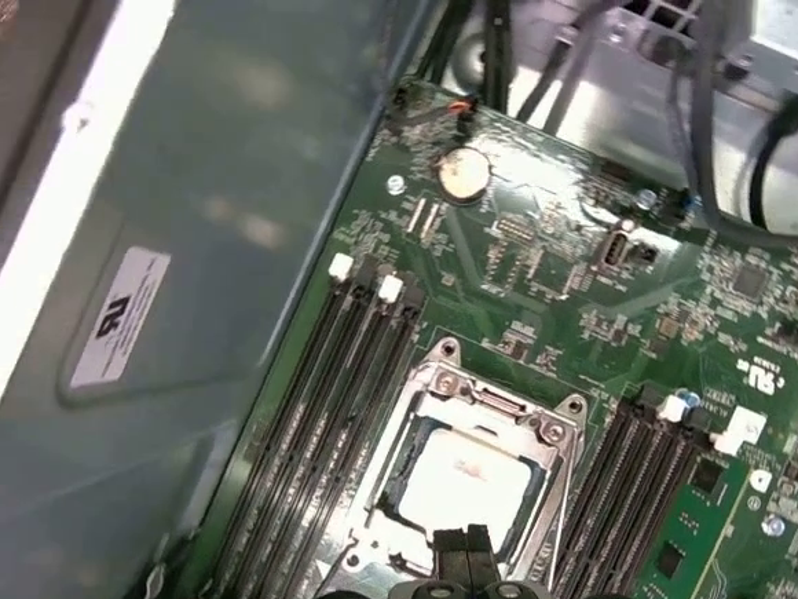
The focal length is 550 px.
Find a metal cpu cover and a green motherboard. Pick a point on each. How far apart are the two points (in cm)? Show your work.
Metal cpu cover: pixel (469, 453), depth: about 21.2 cm
Green motherboard: pixel (570, 271), depth: about 22.0 cm
Offset in the image plane: about 8.2 cm
Depth offset = 22.0 - 21.2 = 0.8 cm
Total distance = sqrt(offset in the image plane^2 + depth offset^2) = sqrt(8.2^2 + 0.8^2) = 8.2 cm
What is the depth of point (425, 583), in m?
0.115
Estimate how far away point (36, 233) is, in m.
0.071
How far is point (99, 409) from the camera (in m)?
0.119
